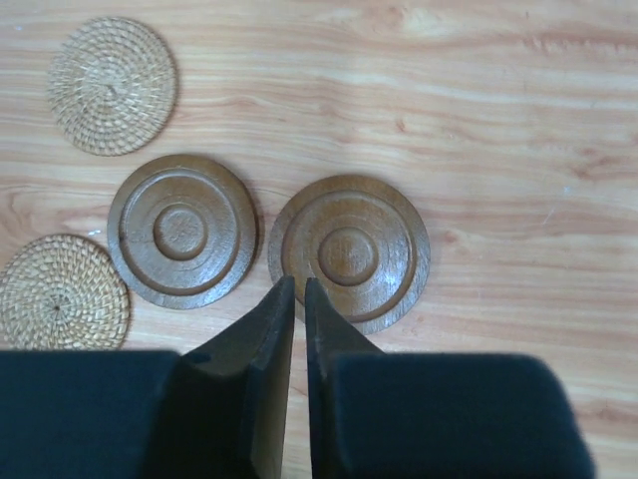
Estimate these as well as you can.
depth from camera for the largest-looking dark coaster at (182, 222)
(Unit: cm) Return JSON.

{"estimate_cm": 27.4}

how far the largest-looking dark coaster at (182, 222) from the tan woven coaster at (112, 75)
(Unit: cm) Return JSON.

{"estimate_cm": 12.3}

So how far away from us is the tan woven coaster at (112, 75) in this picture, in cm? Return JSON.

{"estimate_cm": 28.3}

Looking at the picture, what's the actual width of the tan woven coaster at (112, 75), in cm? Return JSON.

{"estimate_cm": 10.1}

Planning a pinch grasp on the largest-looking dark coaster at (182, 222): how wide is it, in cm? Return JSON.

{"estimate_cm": 11.0}

